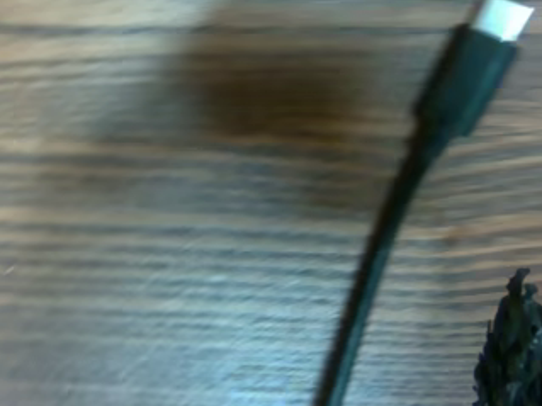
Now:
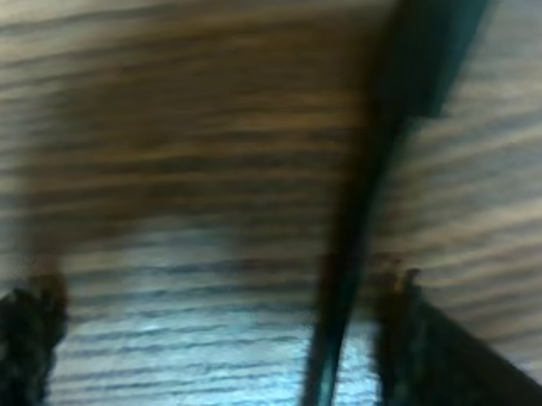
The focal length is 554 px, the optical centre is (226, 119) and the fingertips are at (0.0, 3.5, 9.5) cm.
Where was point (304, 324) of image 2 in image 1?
[341, 289]
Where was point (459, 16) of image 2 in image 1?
[491, 64]
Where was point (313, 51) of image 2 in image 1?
[377, 76]
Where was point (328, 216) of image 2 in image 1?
[375, 204]
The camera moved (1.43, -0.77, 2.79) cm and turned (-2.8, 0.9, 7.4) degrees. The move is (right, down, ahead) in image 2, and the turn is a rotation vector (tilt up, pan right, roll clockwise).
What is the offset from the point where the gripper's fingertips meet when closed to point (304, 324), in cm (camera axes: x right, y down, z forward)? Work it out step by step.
Same point in image 1: (341, 289)
Lens distortion: small
With the camera's turn undone = (341, 289) rotated by (2.8, -0.9, -7.4) degrees = (349, 244)
Disparity in y = 244 − 324 = -80 px
Pixels from centre = 244 − 119 = 125 px
Depth = (focal length × move down − pixels from centre × move ahead) ÷ disparity = (554 × (-0.77) − 125 × 2.79) ÷ (-80) = (-426.58 − 348.75) ÷ (-80) = -775.33 ÷ (-80) = 9.7 cm
Right of the camera = (x − centre x) × depth ÷ focal length = (304 − 226) × 9.7 ÷ 554 = 1.4 cm
Down from the camera = (y − centre y) × depth ÷ focal length = (324 − 119) × 9.7 ÷ 554 = 3.6 cm
From the fingertips = (right, down, depth) − fingertips = (1.4, 3.6, 9.7) − (0.0, 3.5, 9.5) = (1.4, 0.1, 0.2) cm
Would closing now pinch that exact spot? yes
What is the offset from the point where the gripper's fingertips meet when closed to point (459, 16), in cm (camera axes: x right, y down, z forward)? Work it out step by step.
Same point in image 1: (491, 64)
Lens distortion: small
With the camera's turn undone = (491, 64) rotated by (2.8, -0.9, -7.4) degrees = (471, 4)
Disparity in x = 471 − 459 = 12 px
Pixels from centre = 471 − 226 = 245 px
Depth = (focal length × move right − pixels from centre × move ahead) ÷ disparity = (554 × 1.43 − 245 × 2.79) ÷ 12 = (792.22 − 683.55) ÷ 12 = 108.67 ÷ 12 = 9.1 cm
Right of the camera = (x − centre x) × depth ÷ focal length = (459 − 226) × 9.1 ÷ 554 = 3.8 cm
Down from the camera = (y − centre y) × depth ÷ focal length = (16 − 119) × 9.1 ÷ 554 = -1.7 cm
From the fingertips = (right, down, depth) − fingertips = (3.8, -1.7, 9.1) − (0.0, 3.5, 9.5) = (3.8, -5.2, -0.4) cm
Would closing now pinch that exact spot? no
